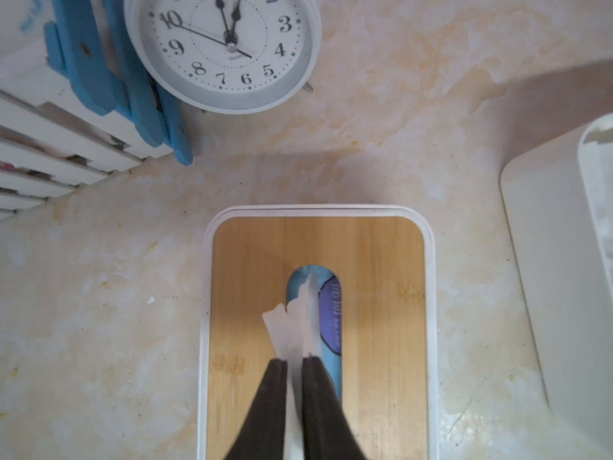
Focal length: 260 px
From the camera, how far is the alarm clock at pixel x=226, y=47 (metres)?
0.150 m
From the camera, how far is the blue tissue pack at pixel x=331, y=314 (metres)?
0.133 m
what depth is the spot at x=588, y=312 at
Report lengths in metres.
0.149 m
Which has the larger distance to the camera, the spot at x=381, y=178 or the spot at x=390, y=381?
The spot at x=381, y=178
